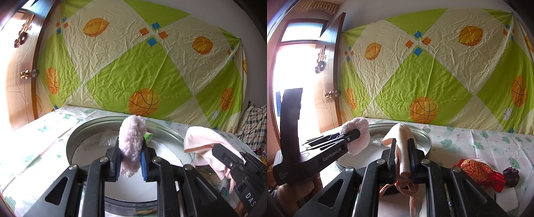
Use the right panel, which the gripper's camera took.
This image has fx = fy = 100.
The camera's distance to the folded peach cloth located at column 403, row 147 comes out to 10.1 cm.
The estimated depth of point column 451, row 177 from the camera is 6.1 cm.
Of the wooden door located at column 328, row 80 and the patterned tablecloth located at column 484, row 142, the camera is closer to the patterned tablecloth.
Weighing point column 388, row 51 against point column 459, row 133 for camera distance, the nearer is point column 459, row 133.
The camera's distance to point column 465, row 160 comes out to 16.0 cm.
